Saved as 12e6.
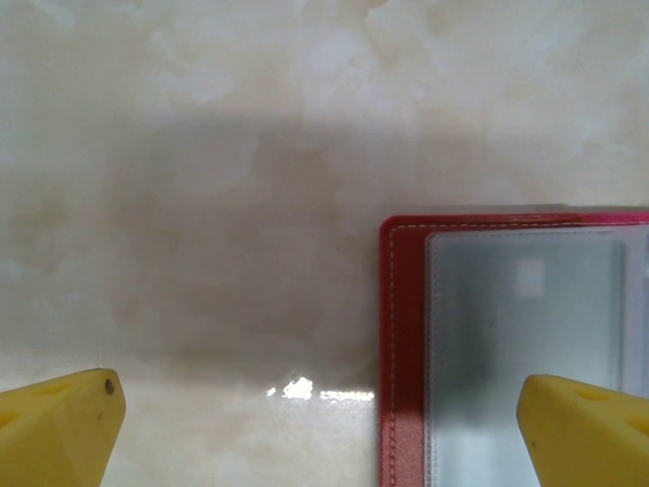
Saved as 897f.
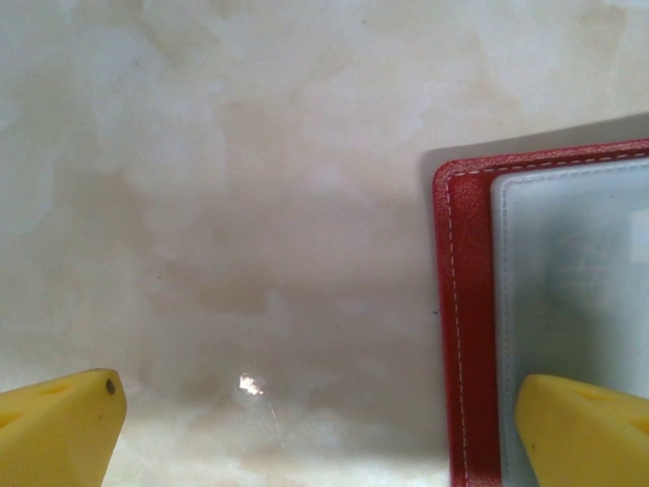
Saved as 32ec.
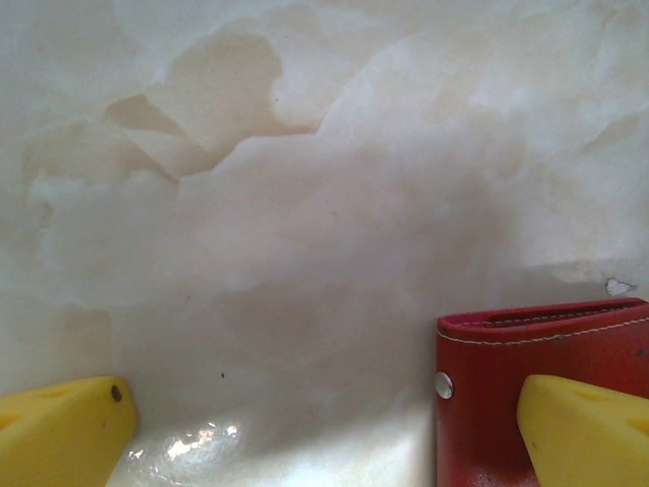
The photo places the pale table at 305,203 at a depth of 0.097 m.
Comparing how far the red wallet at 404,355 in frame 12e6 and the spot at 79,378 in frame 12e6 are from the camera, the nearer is the spot at 79,378 in frame 12e6.
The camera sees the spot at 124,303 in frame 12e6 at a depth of 0.122 m.
